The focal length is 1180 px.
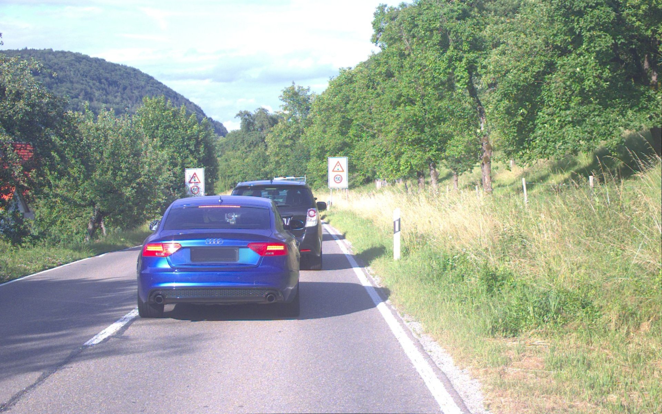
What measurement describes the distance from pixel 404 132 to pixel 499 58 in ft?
44.2

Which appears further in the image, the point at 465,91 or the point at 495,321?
the point at 465,91

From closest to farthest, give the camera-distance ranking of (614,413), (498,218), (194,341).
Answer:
(614,413)
(194,341)
(498,218)

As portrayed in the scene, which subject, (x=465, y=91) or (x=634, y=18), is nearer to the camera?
(x=634, y=18)

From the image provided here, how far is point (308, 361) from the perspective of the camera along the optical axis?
33.7ft

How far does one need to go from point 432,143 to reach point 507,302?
1417 inches

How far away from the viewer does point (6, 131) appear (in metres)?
31.9

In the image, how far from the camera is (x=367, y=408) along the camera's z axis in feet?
26.6

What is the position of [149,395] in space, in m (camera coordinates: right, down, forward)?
(-1.31, 1.39, 8.61)

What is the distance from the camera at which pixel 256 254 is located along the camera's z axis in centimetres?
1256

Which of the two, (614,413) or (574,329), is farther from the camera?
(574,329)

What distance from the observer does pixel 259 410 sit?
26.4 feet

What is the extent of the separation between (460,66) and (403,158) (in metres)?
18.9

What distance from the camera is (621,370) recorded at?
9247 mm

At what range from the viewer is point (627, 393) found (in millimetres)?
8253

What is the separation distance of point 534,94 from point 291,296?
20.2 metres

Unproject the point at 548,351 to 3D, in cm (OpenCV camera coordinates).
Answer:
(196, 132, 1053)

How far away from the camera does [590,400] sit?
8.13 meters

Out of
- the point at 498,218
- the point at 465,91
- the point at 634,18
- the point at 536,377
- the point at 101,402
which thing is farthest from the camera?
the point at 465,91

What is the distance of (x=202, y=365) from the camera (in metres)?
10.0

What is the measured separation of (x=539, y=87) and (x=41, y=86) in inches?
562

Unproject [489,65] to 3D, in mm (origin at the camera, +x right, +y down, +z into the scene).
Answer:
(4758, -4049, 35016)

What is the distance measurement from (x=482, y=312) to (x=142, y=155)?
42120 mm
